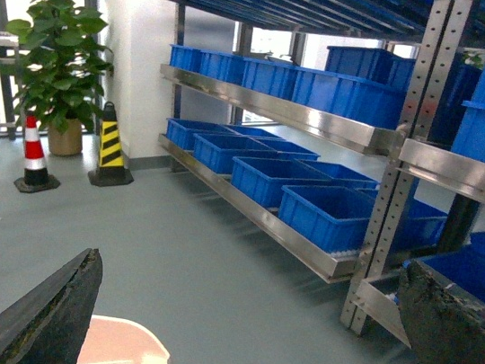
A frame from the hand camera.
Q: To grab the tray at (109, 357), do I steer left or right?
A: Left, that's it.
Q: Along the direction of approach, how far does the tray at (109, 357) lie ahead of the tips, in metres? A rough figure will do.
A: I'd say 0.08m.
